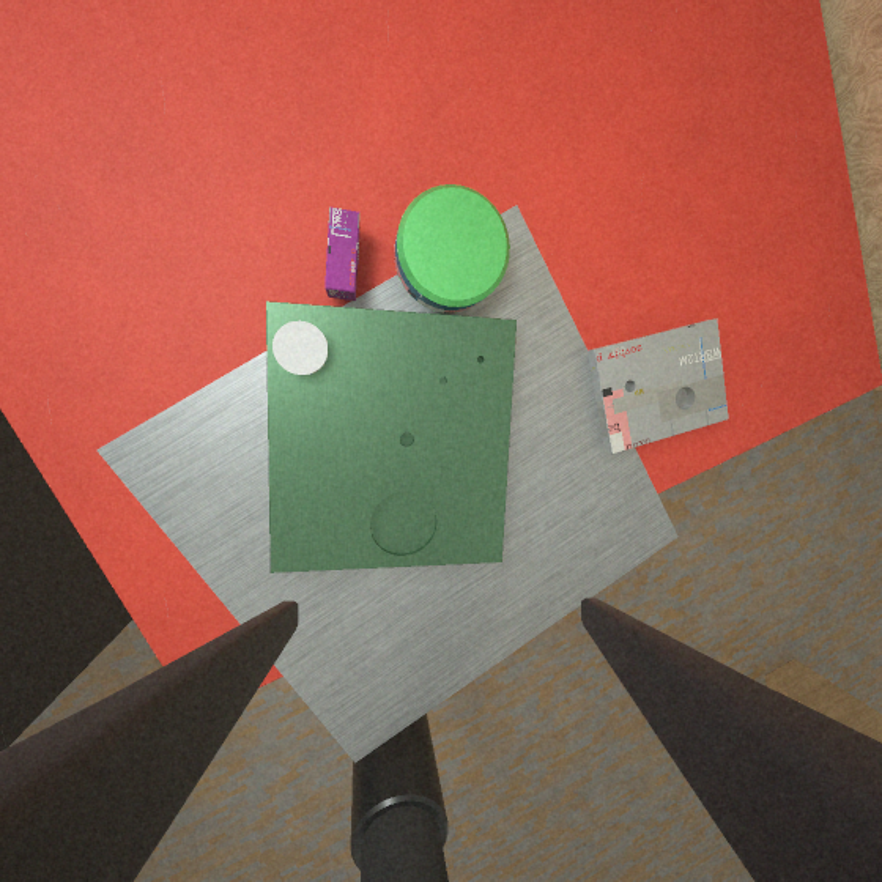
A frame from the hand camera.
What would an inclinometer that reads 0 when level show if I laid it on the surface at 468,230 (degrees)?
Roughly 0°.
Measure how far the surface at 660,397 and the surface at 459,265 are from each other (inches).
Roughly 8.6 in.
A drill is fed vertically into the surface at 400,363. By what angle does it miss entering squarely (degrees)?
Roughly 0°.
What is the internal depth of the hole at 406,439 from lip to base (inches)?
Roughly 0.3 in.
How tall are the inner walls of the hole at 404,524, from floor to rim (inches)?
Roughly 0.2 in.
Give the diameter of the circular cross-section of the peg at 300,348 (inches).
Roughly 1.5 in.
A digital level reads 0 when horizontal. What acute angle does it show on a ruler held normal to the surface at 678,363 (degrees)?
Roughly 90°.
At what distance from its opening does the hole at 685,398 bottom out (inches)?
Roughly 0.4 in.
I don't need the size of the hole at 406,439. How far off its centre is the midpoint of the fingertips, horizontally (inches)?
Roughly 1.2 in.
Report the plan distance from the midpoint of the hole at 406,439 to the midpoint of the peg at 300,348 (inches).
Roughly 4.0 in.
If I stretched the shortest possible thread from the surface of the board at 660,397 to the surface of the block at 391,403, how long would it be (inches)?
Roughly 3.0 in.
